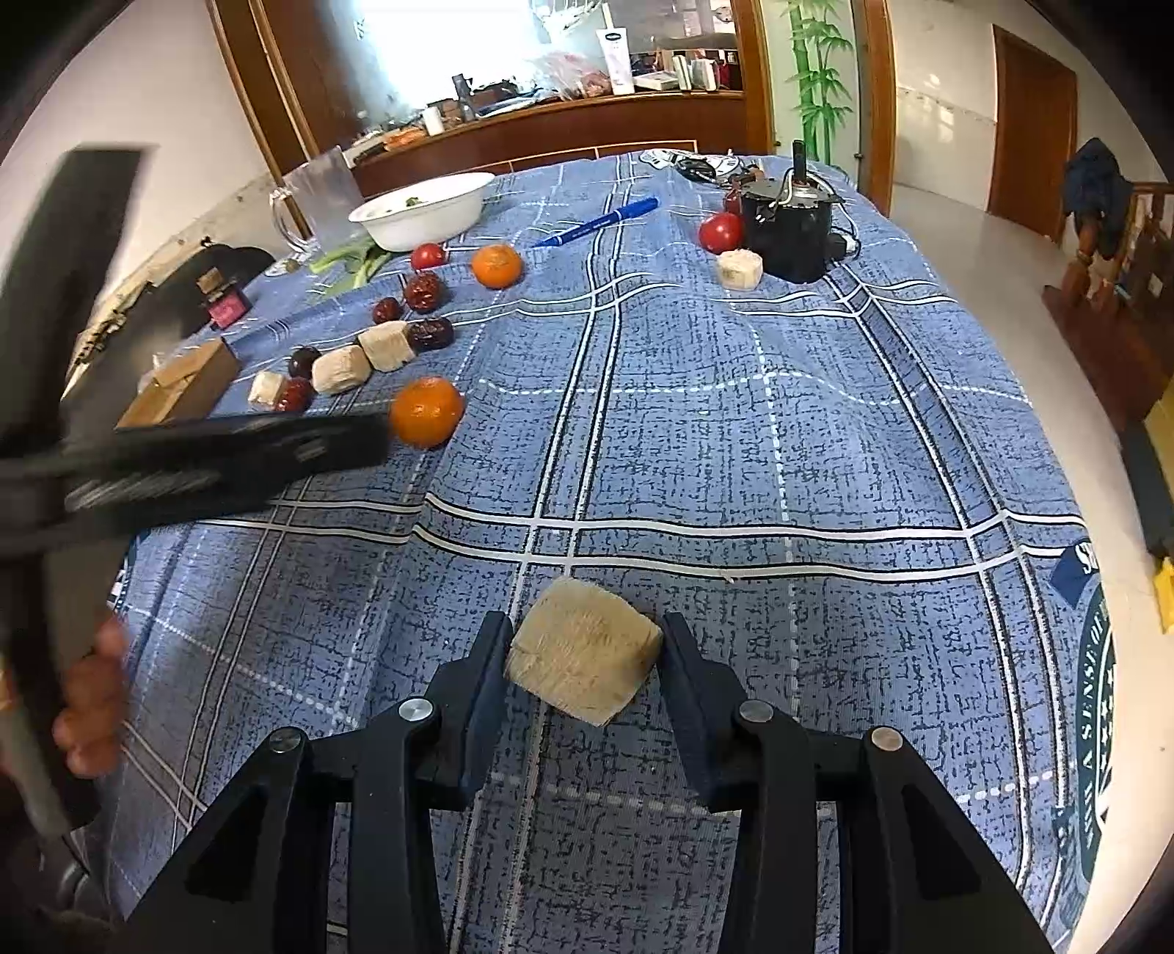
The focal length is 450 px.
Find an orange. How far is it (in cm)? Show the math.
Pixel: (425, 412)
Endpoints: (409, 444), (442, 378)
Size in the image = √((442 − 409)² + (444 − 378)²) = 74 px
Actual size ≈ 3.2 cm
Depth = focal length × actual size ÷ size in the image = 450 × 3.2 ÷ 74 = 19.5 cm
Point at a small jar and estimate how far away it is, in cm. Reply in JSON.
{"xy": [226, 303], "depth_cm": 42.4}
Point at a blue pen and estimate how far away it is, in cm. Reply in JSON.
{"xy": [650, 203], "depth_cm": 32.5}
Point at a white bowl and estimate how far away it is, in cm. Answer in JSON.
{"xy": [446, 210], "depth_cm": 32.9}
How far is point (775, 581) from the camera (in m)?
0.13
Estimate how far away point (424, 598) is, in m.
0.15
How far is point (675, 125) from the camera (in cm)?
62.3
